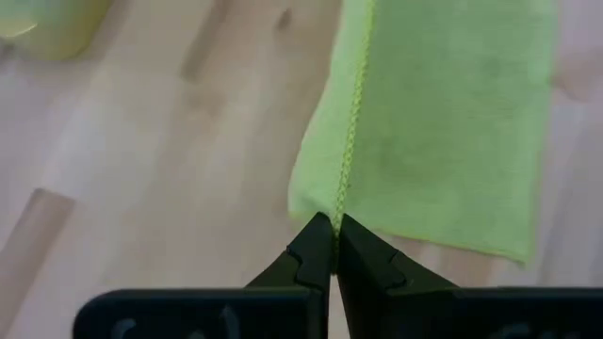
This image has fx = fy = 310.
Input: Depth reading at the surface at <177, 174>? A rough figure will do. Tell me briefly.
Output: 8 in from the camera.
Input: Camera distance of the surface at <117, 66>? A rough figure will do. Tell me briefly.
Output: About 7 in.
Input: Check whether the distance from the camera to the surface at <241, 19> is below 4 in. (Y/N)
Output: N
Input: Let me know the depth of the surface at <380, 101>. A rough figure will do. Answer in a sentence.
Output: The depth is 9 in.
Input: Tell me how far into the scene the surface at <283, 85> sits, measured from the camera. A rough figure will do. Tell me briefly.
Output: Around 8 in.
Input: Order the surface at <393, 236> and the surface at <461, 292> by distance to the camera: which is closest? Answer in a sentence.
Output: Pretty sure it's the surface at <461, 292>.
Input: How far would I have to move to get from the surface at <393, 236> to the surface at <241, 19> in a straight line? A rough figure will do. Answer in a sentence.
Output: That's roughly 7 in.
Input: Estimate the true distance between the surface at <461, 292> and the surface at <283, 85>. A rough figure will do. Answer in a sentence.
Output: The distance is about 8 in.
